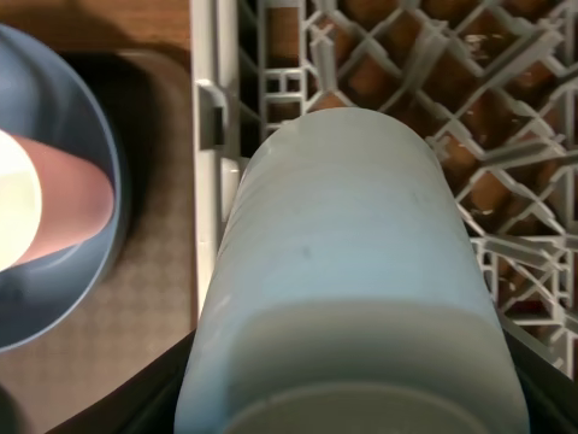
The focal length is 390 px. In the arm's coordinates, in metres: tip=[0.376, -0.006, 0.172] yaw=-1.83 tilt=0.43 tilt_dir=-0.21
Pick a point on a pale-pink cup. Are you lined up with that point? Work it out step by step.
Pale-pink cup: at (31, 193)
Spot straight below the gripper: (340, 268)
Error right in the image: about -0.151 m
Error up in the image: about 0.044 m
Image right, in the arm's axes = (cos(yaw), sin(yaw)) = (cos(-1.83), sin(-1.83)) = (-0.256, -0.967)
Image up, in the arm's axes = (-sin(yaw), cos(yaw)) = (0.967, -0.256)
Move = error right * image right + error up * image up = -0.151 * (-0.256, -0.967) + 0.044 * (0.967, -0.256) = (0.081, 0.135) m
Target = tip + move = (0.376, -0.006) + (0.081, 0.135) = (0.457, 0.129) m
Length of the move = sqrt(0.081^2 + 0.135^2) = 0.157 m
Lined up (within 0.02 m)? 0.157 >= 0.02, so no
